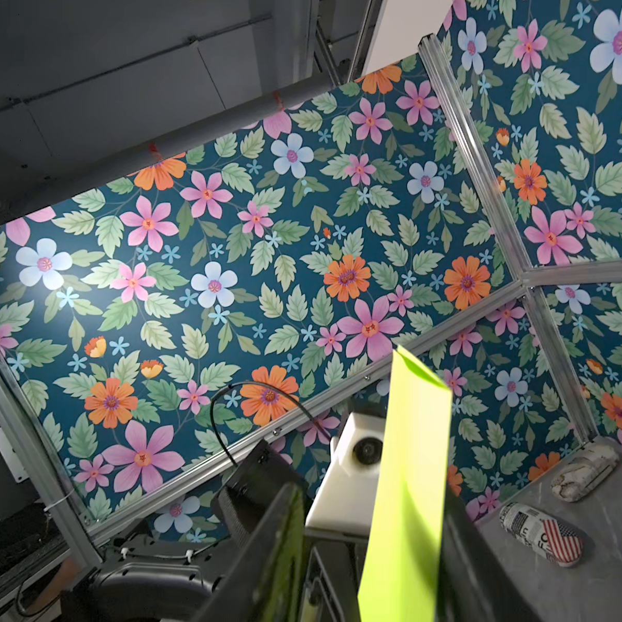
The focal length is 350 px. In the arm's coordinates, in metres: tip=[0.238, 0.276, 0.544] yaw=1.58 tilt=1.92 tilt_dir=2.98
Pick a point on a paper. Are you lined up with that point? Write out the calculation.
Paper: at (399, 581)
Going straight down, the gripper lands at: (369, 529)
Error right in the picture ~ 0.007 m
Error up in the picture ~ -0.020 m
Picture right, in the arm's axes = (cos(yaw), sin(yaw)) = (cos(1.58), sin(1.58)) = (-0.009, 1.000)
Picture up, in the arm's axes = (-sin(yaw), cos(yaw)) = (-1.000, -0.009)
Move = error right * picture right + error up * picture up = 0.007 * (-0.009, 1.000) + (-0.020) * (-1.000, -0.009) = (0.020, 0.007) m
Target = tip + move = (0.238, 0.276) + (0.020, 0.007) = (0.258, 0.283) m
Length of the move = sqrt(0.020**2 + 0.007**2) = 0.021 m
Lined up (within 0.02 m)? 0.021 >= 0.02, so no
